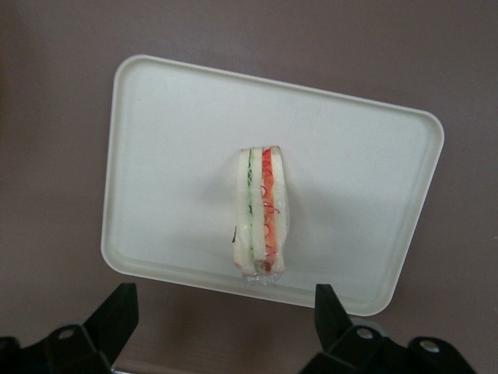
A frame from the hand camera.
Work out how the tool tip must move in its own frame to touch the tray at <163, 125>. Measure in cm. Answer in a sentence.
The fingertips will meet the tray at <163, 125> after a gripper-frame move of 8.9 cm left, 9.6 cm up and 20.7 cm forward.
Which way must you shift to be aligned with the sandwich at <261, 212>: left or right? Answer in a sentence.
To line up with the sandwich at <261, 212>, the gripper must shift right.
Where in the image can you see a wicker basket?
No wicker basket in view, so I can't say.
